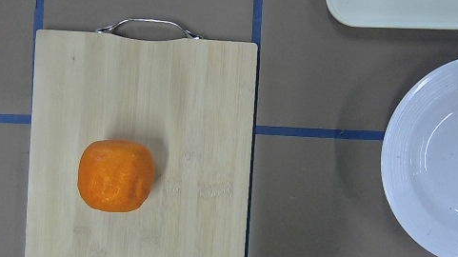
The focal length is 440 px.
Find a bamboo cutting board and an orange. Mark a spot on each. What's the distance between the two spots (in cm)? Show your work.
Bamboo cutting board: pixel (178, 97), depth ~ 48.6 cm
Orange: pixel (116, 170), depth ~ 41.9 cm
Gap across the image ~ 8.9 cm
Depth gap = 48.6 - 41.9 = 6.7 cm
Straight-line distance = sqrt(gap across the image**2 + depth gap**2) = sqrt(8.9**2 + 6.7**2) = 11.1 cm
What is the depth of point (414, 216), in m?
0.46
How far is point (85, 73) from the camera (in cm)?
48.7
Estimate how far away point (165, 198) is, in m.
0.49
